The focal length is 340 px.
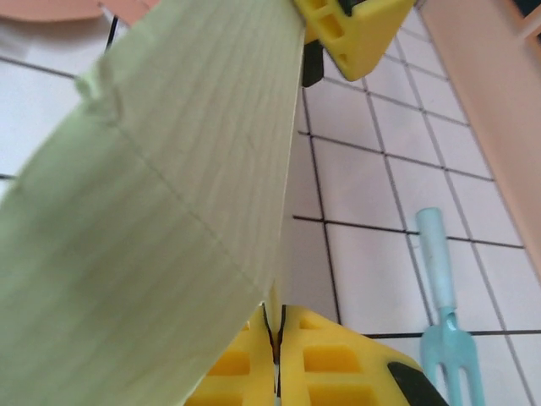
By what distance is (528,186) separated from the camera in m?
0.457

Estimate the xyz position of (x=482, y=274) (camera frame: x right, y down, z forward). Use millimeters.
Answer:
(232, 74, 362)

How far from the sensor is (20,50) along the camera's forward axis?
256 mm

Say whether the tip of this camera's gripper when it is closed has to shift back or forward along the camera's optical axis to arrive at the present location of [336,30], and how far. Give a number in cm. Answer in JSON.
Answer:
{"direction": "forward", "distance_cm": 3.3}

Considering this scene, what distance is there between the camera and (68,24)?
0.287m

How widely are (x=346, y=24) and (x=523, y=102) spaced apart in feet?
1.662

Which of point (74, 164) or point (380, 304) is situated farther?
point (380, 304)

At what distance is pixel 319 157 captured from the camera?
340 millimetres

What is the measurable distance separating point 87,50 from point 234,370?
12.15 inches

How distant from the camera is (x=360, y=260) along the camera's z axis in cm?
30.0

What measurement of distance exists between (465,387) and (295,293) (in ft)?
0.561

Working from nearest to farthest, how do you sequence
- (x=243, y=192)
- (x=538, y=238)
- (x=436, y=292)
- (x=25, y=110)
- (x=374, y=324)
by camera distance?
(x=243, y=192)
(x=25, y=110)
(x=374, y=324)
(x=436, y=292)
(x=538, y=238)

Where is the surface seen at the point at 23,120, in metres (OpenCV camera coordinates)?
(-0.174, -0.061, 0.233)

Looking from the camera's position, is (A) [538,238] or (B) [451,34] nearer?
(A) [538,238]

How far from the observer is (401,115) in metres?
0.444

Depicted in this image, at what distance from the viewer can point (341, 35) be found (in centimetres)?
12.4

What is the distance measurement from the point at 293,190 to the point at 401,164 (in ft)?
0.540

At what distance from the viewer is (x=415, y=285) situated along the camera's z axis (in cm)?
31.4

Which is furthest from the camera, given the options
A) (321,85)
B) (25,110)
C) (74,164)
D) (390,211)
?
(321,85)

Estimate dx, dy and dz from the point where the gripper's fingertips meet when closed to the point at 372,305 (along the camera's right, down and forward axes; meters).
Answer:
(0.085, 0.050, 0.190)

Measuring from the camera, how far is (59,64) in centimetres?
26.5

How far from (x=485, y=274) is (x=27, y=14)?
1.613ft

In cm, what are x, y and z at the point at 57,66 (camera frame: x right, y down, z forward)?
(-17.0, -11.2, 26.4)

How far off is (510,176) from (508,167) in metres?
0.016

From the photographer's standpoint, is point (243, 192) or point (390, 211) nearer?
point (243, 192)

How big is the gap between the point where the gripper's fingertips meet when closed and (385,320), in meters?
0.220

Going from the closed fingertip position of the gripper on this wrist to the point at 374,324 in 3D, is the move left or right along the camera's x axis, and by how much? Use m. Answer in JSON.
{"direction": "right", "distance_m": 0.085}
